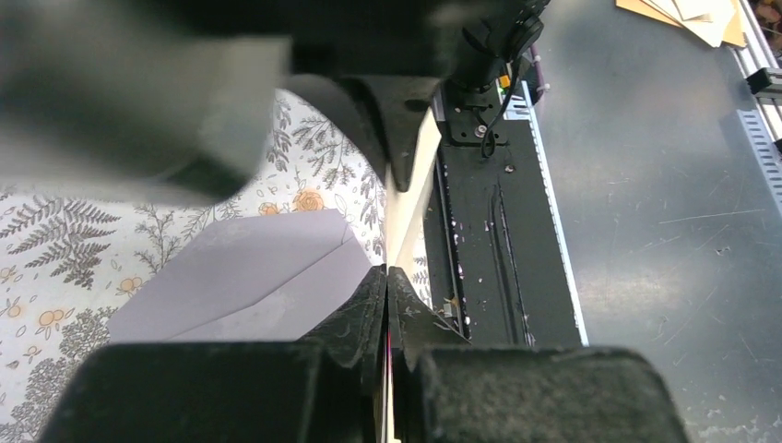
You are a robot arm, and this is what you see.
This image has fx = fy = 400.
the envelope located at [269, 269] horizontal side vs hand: left
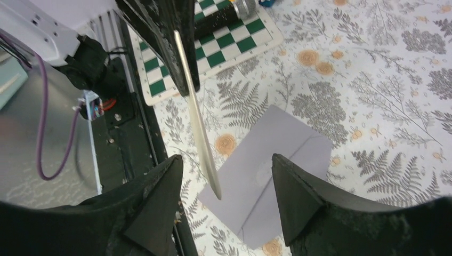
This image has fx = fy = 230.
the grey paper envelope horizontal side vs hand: right
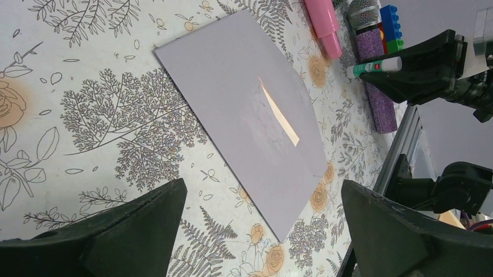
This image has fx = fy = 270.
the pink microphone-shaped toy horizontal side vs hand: right
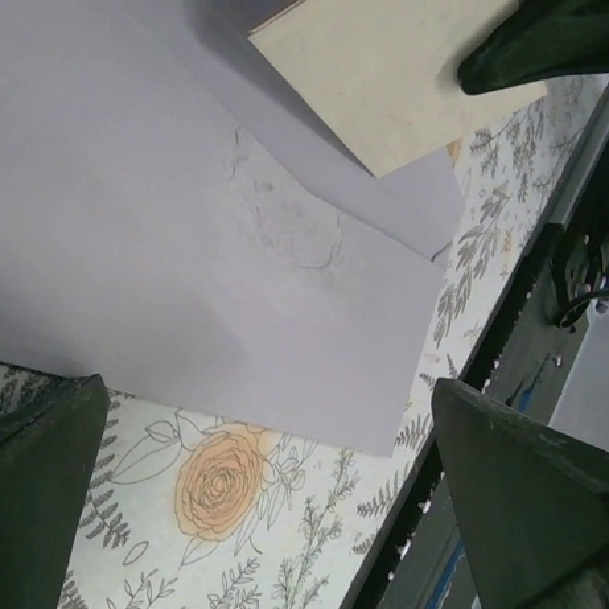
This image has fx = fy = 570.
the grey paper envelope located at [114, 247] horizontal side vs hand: left
